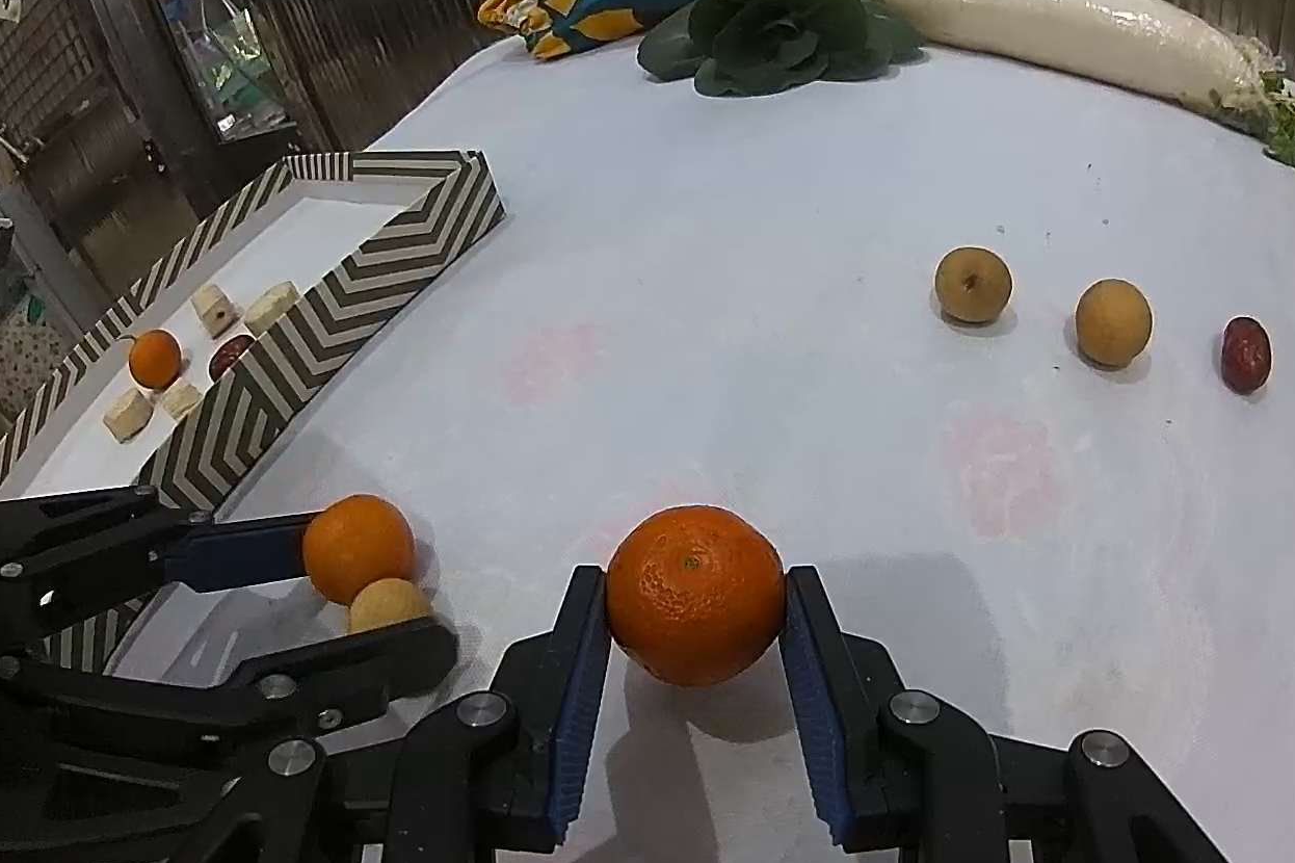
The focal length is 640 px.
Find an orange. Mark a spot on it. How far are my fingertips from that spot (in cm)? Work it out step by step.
Where the fingertips would meet: pixel (687, 603), depth ~ 12.9 cm
Orange: pixel (697, 590), depth ~ 10.6 cm
Forward = object depth - fingertip depth = 10.6 - 12.9 = -2.3 cm
Right of the fingertips ~ 0.2 cm
Down from the fingertips ~ -0.9 cm
Total distance = sqrt(forward**2 + right**2 + down**2) = sqrt((-2.3)**2 + 0.2**2 + (-0.9)**2) = 2.5 cm
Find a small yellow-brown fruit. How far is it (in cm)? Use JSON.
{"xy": [1113, 313], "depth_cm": 15.7}
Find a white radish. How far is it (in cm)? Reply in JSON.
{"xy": [1102, 31], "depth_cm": 27.6}
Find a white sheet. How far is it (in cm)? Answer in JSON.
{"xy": [697, 309], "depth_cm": 21.8}
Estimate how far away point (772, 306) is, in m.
0.21
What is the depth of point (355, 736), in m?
0.14
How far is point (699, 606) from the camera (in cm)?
10.5
